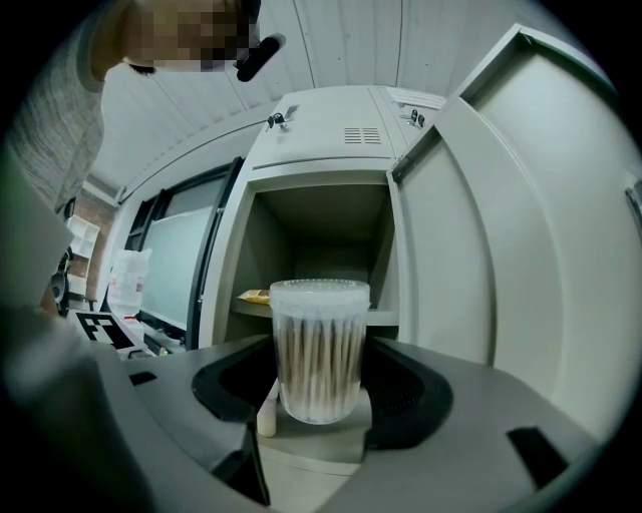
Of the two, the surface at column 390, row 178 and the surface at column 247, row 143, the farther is the surface at column 247, row 143.
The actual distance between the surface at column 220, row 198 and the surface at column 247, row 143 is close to 66.7 centimeters.
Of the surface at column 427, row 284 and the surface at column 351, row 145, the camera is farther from the surface at column 351, row 145.
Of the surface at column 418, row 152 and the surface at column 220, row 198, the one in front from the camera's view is the surface at column 418, row 152.
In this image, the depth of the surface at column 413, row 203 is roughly 17.4 centimeters.
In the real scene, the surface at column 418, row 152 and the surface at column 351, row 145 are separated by 12.7 centimeters, point to point.
